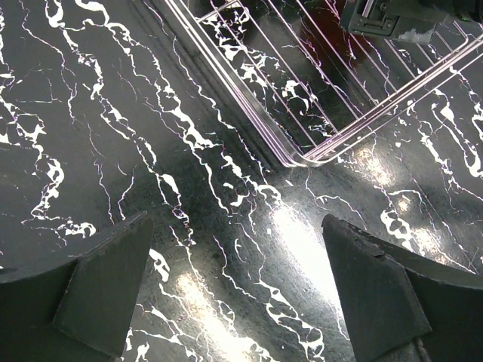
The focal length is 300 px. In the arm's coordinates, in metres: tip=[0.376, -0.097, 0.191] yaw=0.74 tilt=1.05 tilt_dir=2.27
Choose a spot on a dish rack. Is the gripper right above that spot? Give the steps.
Dish rack: pixel (315, 86)
Spot straight below the gripper: (230, 230)
Error right in the image ≈ 0.102 m
Error up in the image ≈ 0.174 m
Image right, in the arm's axes = (cos(yaw), sin(yaw)) = (cos(0.74), sin(0.74)) = (0.738, 0.674)
Image up, in the arm's axes = (-sin(yaw), cos(yaw)) = (-0.674, 0.738)
Move = error right · image right + error up · image up = 0.102 · (0.738, 0.674) + 0.174 · (-0.674, 0.738) = (-0.042, 0.197) m
New position = tip + move = (0.376, -0.097) + (-0.042, 0.197) = (0.334, 0.100) m
Distance to move = √((-0.042)² + 0.197²) = 0.201 m
Lined up (within 0.02 m)? 0.201 ≥ 0.02, so no
